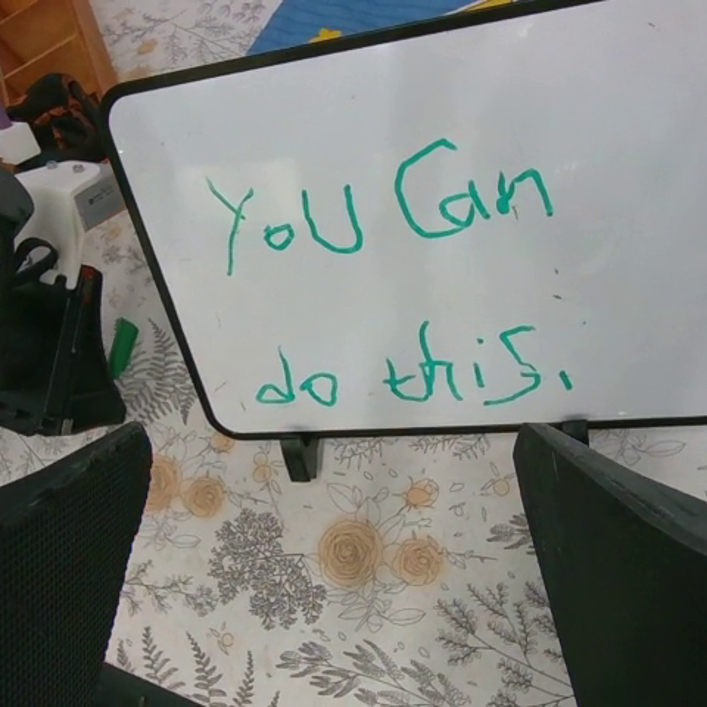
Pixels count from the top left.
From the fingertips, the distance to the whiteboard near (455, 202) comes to 0.18 metres.
